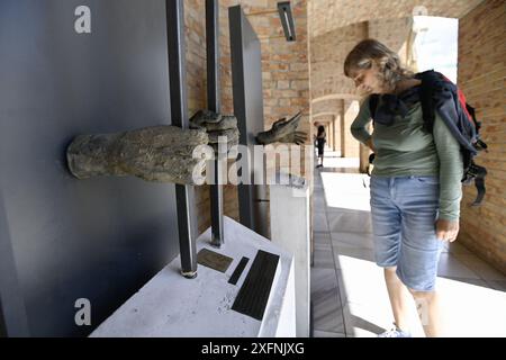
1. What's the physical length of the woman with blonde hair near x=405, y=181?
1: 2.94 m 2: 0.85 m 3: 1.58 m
3: 1.58 m
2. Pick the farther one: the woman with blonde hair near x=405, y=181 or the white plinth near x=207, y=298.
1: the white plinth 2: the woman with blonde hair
2: the woman with blonde hair
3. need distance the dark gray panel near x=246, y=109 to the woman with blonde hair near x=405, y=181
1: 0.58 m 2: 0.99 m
2: 0.99 m
